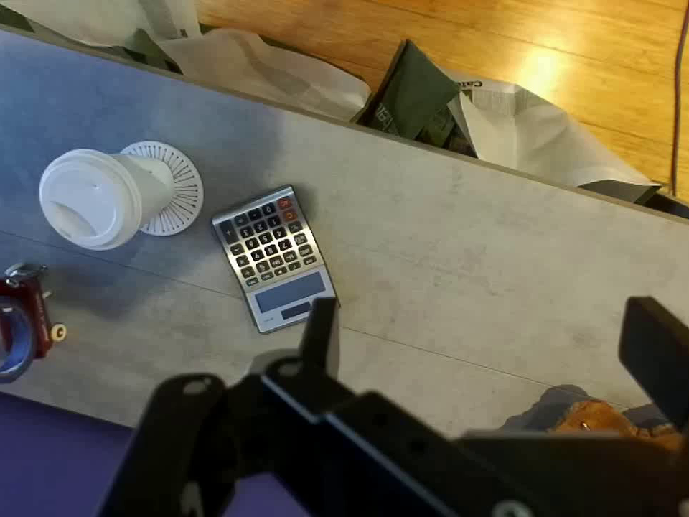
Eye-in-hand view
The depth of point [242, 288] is 597mm.
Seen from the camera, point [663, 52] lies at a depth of 1119mm.
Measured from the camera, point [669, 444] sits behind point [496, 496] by 476mm.
